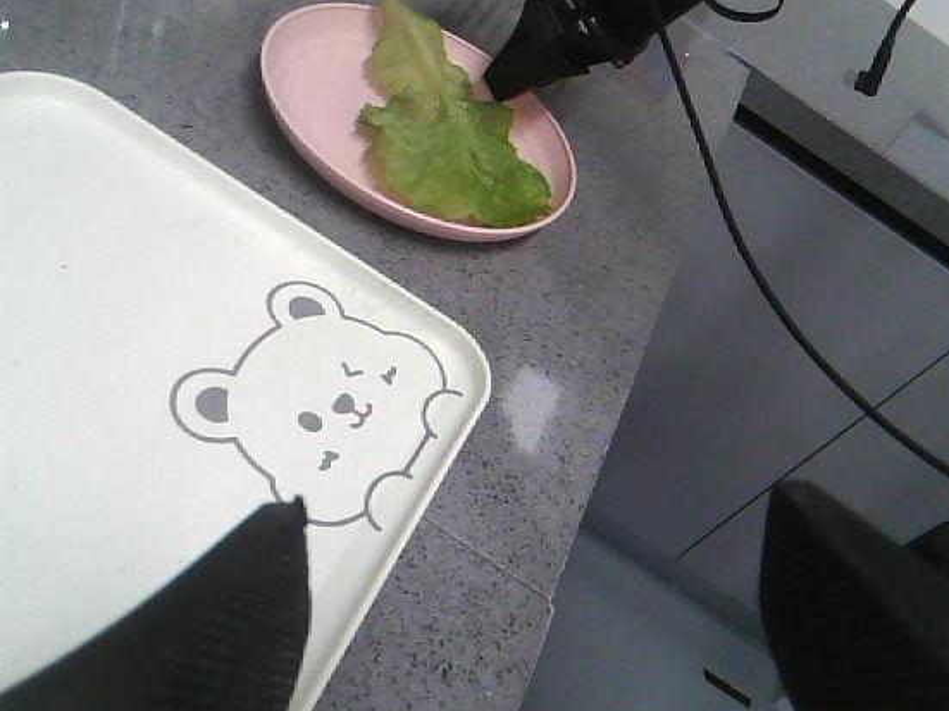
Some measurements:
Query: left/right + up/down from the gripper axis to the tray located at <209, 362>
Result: left: 5 inches; down: 3 inches
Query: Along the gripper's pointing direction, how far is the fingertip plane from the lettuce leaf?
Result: 15 inches
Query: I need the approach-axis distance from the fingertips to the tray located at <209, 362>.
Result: 9 inches
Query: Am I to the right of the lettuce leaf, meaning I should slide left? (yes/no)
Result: yes
